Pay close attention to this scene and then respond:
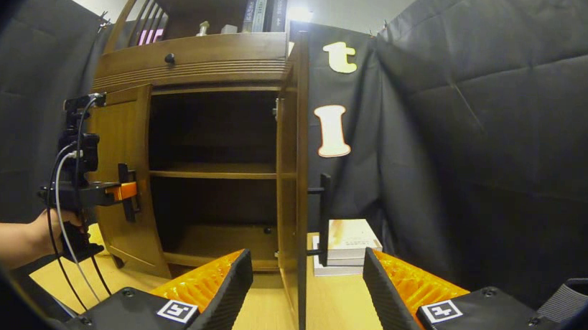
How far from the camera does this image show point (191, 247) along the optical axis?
658 millimetres

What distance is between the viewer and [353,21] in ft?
4.25

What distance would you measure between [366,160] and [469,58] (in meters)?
0.86

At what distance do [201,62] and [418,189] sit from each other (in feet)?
3.19

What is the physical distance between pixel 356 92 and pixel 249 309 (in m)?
1.30

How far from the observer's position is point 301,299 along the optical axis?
0.26m

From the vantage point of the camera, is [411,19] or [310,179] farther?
[310,179]

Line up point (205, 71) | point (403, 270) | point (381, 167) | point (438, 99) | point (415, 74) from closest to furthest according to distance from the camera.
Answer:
point (403, 270) → point (205, 71) → point (438, 99) → point (415, 74) → point (381, 167)

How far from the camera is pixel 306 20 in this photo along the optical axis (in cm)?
130.1

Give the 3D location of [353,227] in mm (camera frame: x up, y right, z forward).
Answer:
(-269, 220, 814)

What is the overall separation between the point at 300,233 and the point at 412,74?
985 mm

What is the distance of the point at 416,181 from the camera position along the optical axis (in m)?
0.91

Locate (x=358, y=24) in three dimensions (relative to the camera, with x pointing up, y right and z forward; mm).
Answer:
(1130, 442, 1306)

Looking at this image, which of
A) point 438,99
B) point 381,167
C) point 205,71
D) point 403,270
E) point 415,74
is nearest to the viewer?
point 403,270

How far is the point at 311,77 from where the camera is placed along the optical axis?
1265 mm

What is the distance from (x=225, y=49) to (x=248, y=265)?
52.7 centimetres

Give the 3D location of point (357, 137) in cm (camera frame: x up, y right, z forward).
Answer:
(17.7, 35.9, 126.5)

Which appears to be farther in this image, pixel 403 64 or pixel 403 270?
pixel 403 64

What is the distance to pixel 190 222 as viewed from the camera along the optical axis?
89.2 centimetres

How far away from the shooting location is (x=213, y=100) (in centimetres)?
60.9

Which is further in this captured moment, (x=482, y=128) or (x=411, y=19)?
(x=411, y=19)

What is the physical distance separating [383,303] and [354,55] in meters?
1.53

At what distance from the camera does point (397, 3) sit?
3.559 feet
